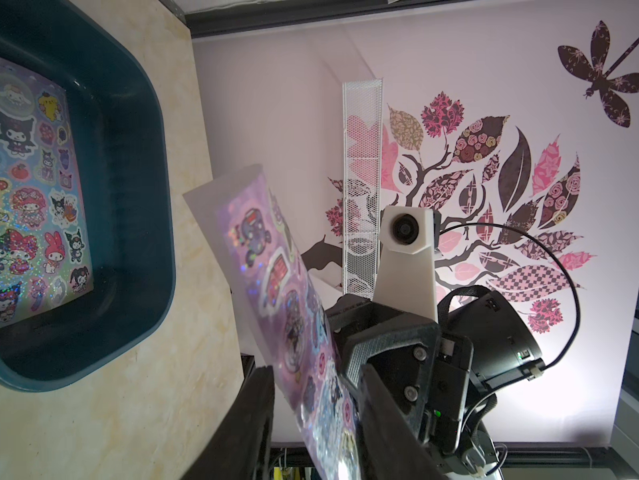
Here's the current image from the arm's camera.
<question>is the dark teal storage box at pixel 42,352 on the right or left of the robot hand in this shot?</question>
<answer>left</answer>
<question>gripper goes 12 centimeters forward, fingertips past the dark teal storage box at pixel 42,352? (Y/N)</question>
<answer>Y</answer>
